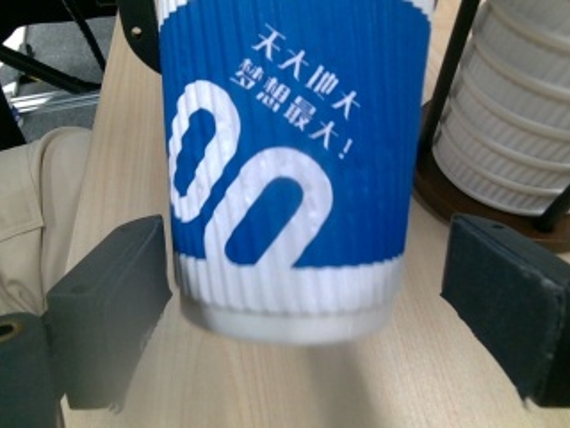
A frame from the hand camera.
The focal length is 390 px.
### Checking: how far is the surface at (424, 395) from my camera right now? (Unit: millimetres) No need to be exact.
It's about 148 mm away.

### Find the distance between the surface at (394, 245) and the camera. (Unit: millimetres) No need to be exact.
The camera is 89 mm from the surface at (394, 245).

### If I'm looking through this camera, how far away is the surface at (414, 218)? (Unit: millimetres) No need to be exact.
I'd say 191 mm.

### Of the surface at (209, 168) and the surface at (0, 204), which is a longer way from the camera?
The surface at (0, 204), it's more distant.

### Which lies at the greater depth: the surface at (456, 115) or the surface at (521, 270)?
I think the surface at (456, 115).

